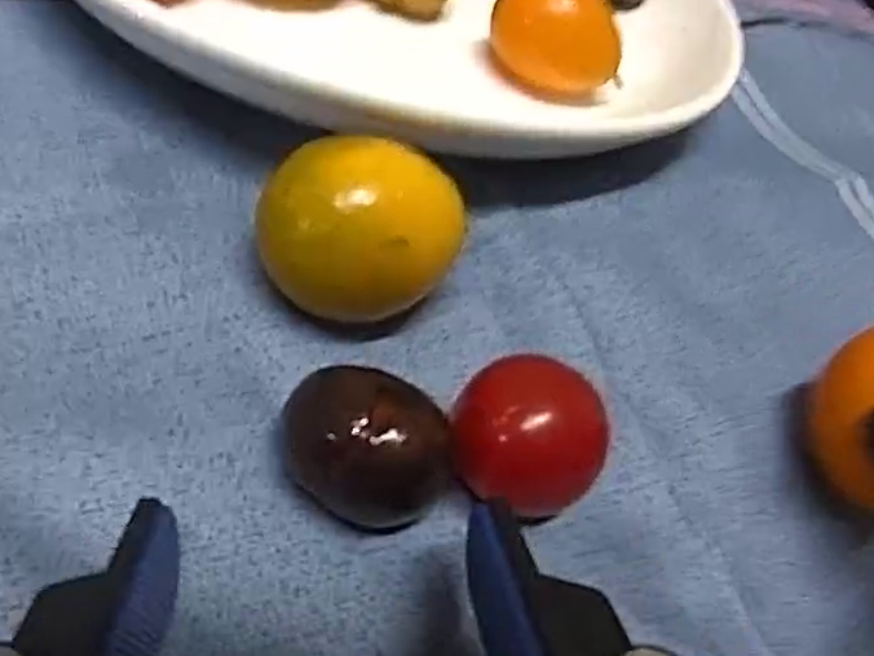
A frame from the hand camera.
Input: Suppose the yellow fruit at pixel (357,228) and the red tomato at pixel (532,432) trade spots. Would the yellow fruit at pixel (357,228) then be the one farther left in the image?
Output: No.
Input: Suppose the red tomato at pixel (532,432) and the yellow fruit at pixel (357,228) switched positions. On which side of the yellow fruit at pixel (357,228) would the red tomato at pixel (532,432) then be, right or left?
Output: Left.
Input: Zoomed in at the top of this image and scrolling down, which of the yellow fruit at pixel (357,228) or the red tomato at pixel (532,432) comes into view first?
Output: The yellow fruit.
